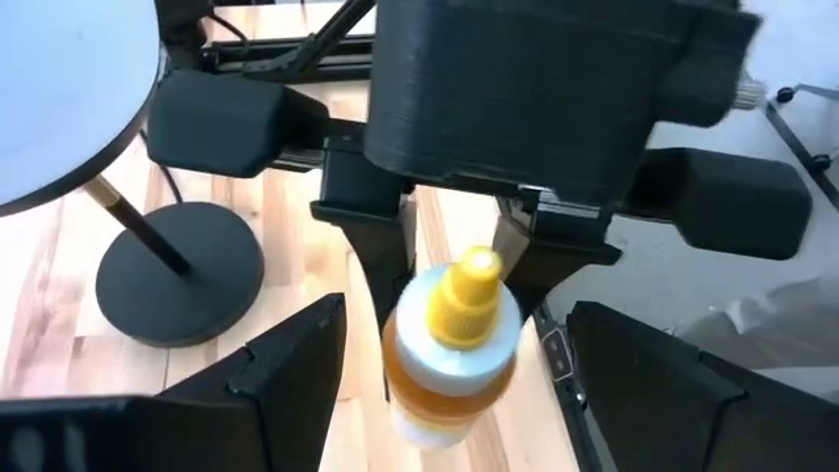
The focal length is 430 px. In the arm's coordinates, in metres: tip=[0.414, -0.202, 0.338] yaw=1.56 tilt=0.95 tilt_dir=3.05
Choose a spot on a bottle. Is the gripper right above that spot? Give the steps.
Bottle: at (452, 328)
Spot straight below the gripper: (462, 314)
Error right in the picture ≈ -0.006 m
Error up in the picture ≈ -0.012 m
Picture right, in the arm's axes = (cos(yaw), sin(yaw)) = (cos(1.56), sin(1.56)) = (0.011, 1.000)
Picture up, in the arm's axes = (-sin(yaw), cos(yaw)) = (-1.000, 0.011)
Move = error right · picture right + error up · picture up = -0.006 · (0.011, 1.000) + (-0.012) · (-1.000, 0.011) = (0.012, -0.006) m
Target = tip + move = (0.414, -0.202) + (0.012, -0.006) = (0.426, -0.208) m
Distance to move = √(0.012² + (-0.006)²) = 0.013 m
Lined up (within 0.02 m)? 0.013 < 0.02, so yes
